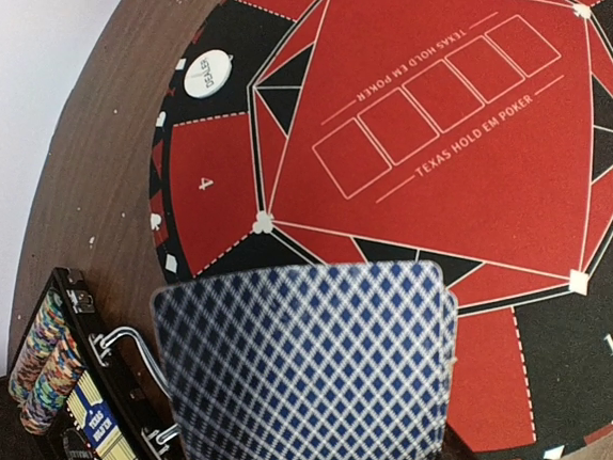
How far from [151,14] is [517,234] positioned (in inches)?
17.09

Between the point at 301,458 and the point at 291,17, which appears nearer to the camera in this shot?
the point at 301,458

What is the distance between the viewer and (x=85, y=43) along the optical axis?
38.3cm

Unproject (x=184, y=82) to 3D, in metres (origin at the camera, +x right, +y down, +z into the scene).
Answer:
(-0.112, -0.134, 0.297)

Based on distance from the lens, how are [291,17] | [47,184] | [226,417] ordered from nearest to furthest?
1. [226,417]
2. [291,17]
3. [47,184]

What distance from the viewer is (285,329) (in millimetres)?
66

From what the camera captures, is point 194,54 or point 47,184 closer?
point 194,54

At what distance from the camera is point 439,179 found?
20.6 centimetres

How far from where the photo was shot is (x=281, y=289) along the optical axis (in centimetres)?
6.6

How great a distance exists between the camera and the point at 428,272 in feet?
0.221

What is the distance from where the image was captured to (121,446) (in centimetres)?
24.5

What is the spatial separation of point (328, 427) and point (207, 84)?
0.286m

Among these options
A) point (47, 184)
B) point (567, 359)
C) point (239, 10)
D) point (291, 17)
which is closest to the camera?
point (567, 359)

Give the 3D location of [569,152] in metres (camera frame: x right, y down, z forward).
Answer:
(0.161, -0.051, 0.177)

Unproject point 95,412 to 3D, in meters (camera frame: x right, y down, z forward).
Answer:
(-0.193, 0.160, 0.257)

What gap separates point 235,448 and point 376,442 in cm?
3.0

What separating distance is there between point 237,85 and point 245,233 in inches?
4.80

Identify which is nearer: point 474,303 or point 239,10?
point 474,303

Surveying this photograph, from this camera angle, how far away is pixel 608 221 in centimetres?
16.2

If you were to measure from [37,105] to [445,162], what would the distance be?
0.478 metres

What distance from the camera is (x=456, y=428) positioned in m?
0.179

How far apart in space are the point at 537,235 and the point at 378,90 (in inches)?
5.46

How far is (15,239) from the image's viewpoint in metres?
0.385
